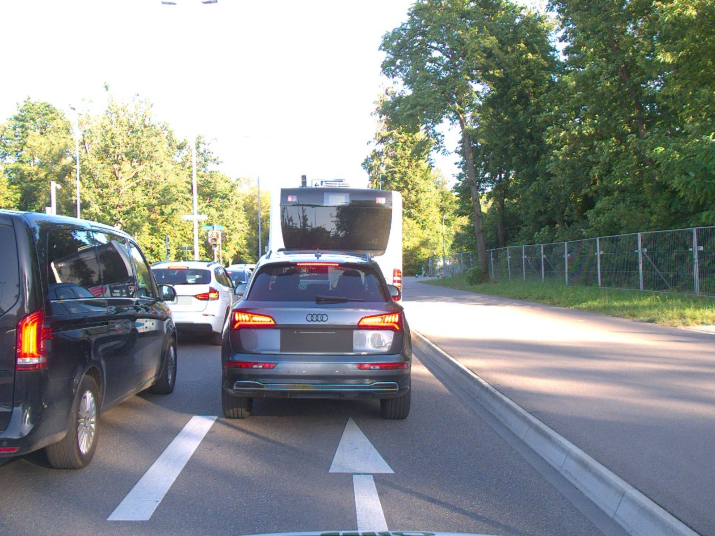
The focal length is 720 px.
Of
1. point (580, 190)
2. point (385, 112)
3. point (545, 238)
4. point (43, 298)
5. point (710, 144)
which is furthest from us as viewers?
point (385, 112)

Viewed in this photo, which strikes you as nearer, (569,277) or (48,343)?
(48,343)

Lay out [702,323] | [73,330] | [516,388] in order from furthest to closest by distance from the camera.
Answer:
[702,323] → [516,388] → [73,330]

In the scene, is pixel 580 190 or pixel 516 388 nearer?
pixel 516 388

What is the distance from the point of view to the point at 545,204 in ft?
125

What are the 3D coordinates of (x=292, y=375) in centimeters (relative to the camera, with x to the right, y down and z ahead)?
(-57, 91, 634)

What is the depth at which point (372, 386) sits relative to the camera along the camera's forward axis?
21.2 feet

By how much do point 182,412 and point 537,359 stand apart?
511 cm

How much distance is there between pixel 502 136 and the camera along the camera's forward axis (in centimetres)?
4413

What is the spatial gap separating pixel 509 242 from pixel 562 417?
40.7 m

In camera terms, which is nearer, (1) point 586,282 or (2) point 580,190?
(1) point 586,282

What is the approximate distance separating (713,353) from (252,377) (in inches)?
275

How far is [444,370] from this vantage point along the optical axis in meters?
10.6

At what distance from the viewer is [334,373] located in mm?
6468

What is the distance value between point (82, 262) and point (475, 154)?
1768 inches

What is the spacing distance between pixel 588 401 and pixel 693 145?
14.5 m

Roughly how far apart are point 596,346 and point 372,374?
610 cm

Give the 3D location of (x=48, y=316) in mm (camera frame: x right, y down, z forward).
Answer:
(-2006, 302, 4647)

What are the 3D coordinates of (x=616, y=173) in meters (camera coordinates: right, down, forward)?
(10.15, -3.54, 28.50)

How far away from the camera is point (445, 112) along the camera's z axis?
3970cm

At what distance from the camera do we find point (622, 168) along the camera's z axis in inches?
1119

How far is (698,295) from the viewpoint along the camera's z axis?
19.5m

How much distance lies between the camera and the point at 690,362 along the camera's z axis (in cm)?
947
